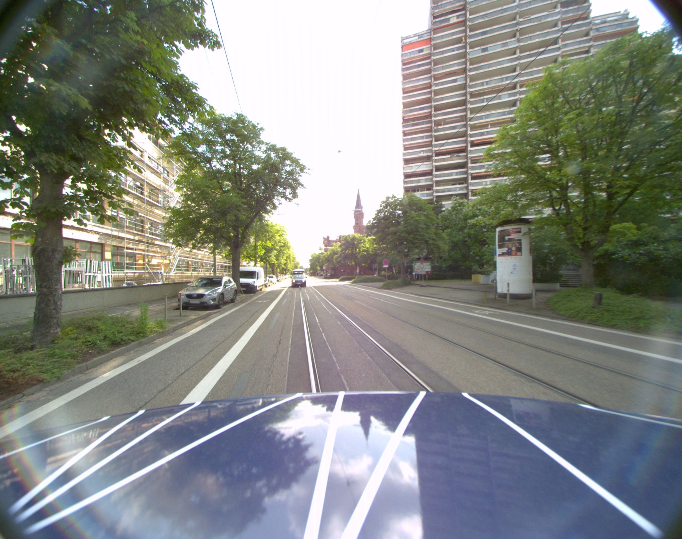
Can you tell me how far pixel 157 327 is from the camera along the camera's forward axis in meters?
6.85

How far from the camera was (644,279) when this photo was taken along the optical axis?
11.1 metres

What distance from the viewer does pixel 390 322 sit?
8.07 m

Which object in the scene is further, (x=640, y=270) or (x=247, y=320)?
(x=640, y=270)

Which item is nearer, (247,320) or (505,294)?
(247,320)

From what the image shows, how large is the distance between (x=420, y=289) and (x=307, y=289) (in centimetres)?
1186

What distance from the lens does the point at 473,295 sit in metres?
14.6

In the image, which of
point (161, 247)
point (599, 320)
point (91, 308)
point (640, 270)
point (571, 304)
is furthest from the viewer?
point (161, 247)

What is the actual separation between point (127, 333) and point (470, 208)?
34177mm

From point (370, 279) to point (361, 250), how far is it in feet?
51.6

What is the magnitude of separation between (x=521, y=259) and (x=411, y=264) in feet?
103

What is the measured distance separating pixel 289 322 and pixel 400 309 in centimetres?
480

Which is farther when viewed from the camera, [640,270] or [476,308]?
[640,270]

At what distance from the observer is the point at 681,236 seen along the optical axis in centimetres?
1148

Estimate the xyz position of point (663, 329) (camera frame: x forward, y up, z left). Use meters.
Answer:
(5.76, -1.38, -7.73)

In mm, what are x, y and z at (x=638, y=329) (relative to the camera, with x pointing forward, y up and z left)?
(6085, -1455, -7539)

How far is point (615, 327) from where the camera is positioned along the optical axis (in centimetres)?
654

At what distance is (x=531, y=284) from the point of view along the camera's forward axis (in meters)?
11.4

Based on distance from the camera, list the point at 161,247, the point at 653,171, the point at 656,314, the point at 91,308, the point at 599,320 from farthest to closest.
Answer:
the point at 161,247, the point at 91,308, the point at 653,171, the point at 599,320, the point at 656,314

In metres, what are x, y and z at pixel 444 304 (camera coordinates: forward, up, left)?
(11.71, -1.59, -5.00)

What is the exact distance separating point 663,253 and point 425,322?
12.4 m

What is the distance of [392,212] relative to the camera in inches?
986

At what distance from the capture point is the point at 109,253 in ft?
75.1
